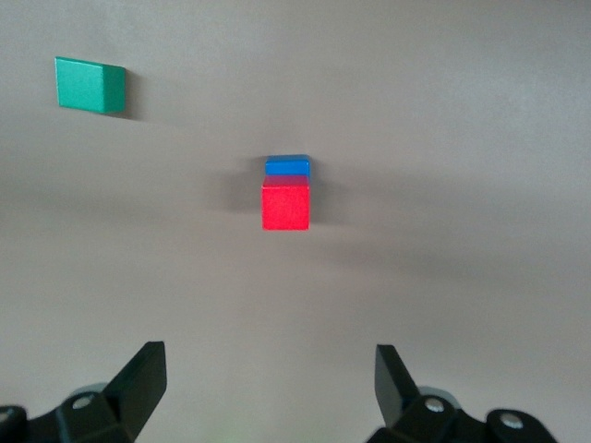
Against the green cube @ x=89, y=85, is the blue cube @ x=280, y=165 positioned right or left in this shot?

right

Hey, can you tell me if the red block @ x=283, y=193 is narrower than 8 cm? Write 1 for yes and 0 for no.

1

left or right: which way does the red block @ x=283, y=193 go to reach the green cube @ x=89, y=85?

left

